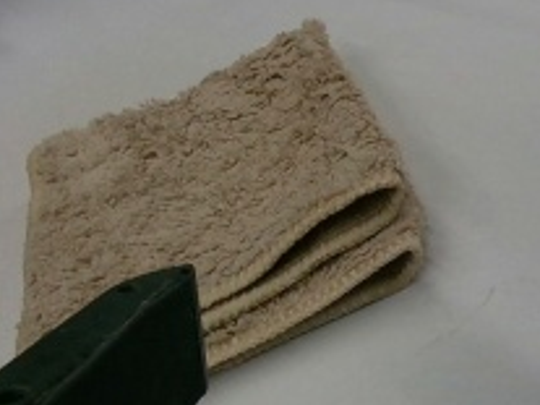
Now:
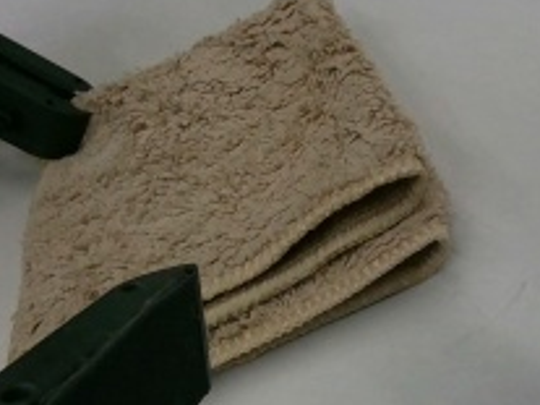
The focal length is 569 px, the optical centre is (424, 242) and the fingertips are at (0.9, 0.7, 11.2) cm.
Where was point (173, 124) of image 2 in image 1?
[178, 152]
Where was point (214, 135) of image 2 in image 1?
[213, 156]
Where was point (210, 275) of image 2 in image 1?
[207, 285]
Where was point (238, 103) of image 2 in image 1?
[237, 127]
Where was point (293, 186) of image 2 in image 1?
[285, 201]
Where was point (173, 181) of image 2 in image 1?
[174, 199]
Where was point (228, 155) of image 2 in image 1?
[225, 173]
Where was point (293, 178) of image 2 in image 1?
[285, 194]
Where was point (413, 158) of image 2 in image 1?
[392, 171]
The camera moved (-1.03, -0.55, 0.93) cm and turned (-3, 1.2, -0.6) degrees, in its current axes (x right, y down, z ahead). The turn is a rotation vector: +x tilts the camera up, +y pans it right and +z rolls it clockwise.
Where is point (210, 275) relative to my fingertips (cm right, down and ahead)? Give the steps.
Same point in image 1: (207, 285)
Lens distortion: small
Without the rotation = (207, 285) rotated by (3, -1.2, 0.6) degrees = (194, 253)
Shift in y = 253 - 275 = -22 px
Pixels from centre = 253 - 242 = 11 px
Depth = (focal length × move down - pixels from centre × move ahead) / shift = (569 × (-0.55) - 11 × 0.93) / (-22) = (-312.95 - 10.23) / (-22) = -323.18 / (-22) = 14.7 cm
Right of the camera = (x - centre x) × depth / focal length = (210 - 424) × 14.7 / 569 = -5.5 cm
Down from the camera = (y - centre y) × depth / focal length = (275 - 242) × 14.7 / 569 = 0.9 cm
From the fingertips = (right, down, depth) - fingertips = (-5.5, 0.9, 14.7) - (0.9, 0.7, 11.2) = (-6.4, 0.2, 3.5) cm
Would the fingertips close on that exact spot? no
